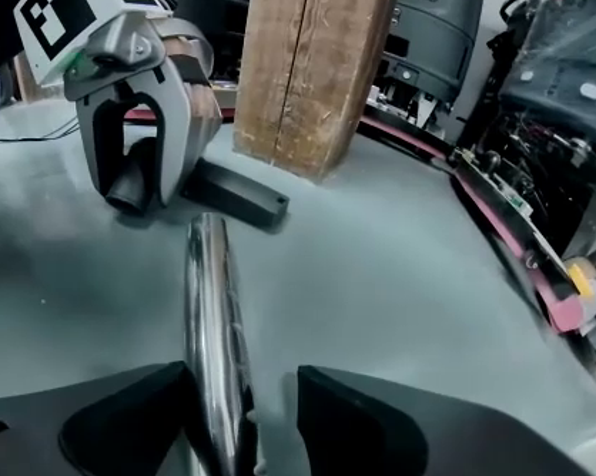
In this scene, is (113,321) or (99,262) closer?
(113,321)

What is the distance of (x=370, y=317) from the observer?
179 mm

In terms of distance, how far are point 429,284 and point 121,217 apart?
0.344 metres

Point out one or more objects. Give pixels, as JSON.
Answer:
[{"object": "wand", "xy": [210, 307]}]

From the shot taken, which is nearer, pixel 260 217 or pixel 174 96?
pixel 174 96

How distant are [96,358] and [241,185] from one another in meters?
0.191

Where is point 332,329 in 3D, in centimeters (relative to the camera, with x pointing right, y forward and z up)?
(2.9, 15.8, -6.9)

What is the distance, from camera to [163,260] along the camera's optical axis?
0.149m

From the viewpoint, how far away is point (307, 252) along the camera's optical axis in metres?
0.212

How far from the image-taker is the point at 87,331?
87 mm

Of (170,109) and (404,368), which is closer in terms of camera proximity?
(170,109)

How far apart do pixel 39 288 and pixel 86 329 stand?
0.065m

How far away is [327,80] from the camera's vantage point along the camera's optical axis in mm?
246

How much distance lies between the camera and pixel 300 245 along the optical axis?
0.216 metres

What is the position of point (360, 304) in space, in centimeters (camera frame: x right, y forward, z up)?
(5.5, 18.6, -5.6)

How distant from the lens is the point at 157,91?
0.389ft

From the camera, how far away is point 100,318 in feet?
0.319

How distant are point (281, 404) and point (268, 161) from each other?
0.317 metres
